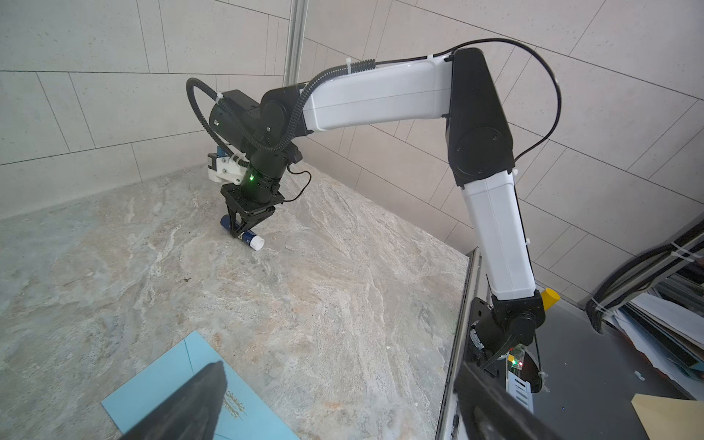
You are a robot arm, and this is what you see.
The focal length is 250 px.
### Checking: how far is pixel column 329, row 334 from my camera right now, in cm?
Approximately 40.8 cm

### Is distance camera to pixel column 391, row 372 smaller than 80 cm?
Yes

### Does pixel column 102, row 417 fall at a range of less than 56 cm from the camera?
Yes

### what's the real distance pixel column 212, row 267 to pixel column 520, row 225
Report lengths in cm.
Approximately 48.9 cm

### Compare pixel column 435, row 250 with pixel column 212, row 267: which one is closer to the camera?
Pixel column 212, row 267

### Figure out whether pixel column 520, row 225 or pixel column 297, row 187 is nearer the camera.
Pixel column 520, row 225

